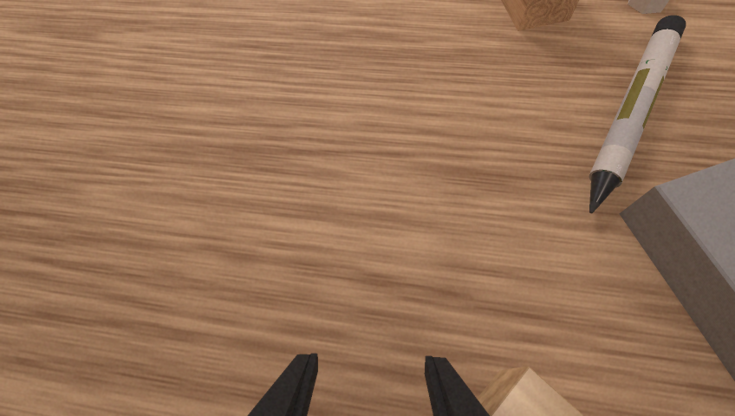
What is the distance between the camera and pixel 497,215? -> 0.155 meters
How far from the camera would you say pixel 397,292 is? -> 0.144 meters
What's the camera depth reading for pixel 130,373? -> 0.139 meters
From where the camera is, is pixel 713,301 the more distant one compared to pixel 295,129? -> nope
So how far away from us is the marker @ 634,110 in this picture? -> 0.158 meters
Please verify whether the lens is less than 0.31 meters from pixel 120,70. -> yep
Please estimate how far pixel 130,373 lies from the marker @ 634,110. -> 0.221 meters
